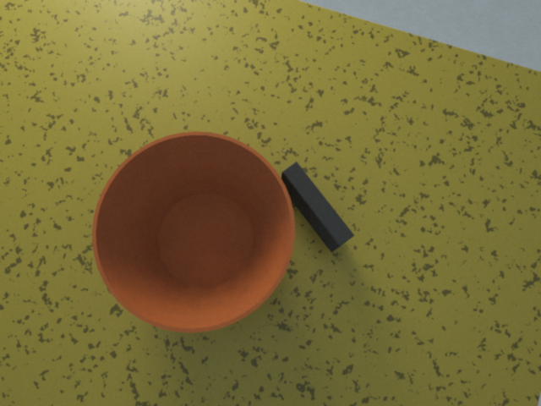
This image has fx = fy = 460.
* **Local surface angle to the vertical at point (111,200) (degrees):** 16
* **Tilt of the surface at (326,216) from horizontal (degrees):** 0
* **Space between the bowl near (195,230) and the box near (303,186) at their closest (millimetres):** 14
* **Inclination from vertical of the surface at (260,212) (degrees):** 28
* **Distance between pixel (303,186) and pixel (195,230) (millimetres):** 114
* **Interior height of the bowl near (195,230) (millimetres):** 72
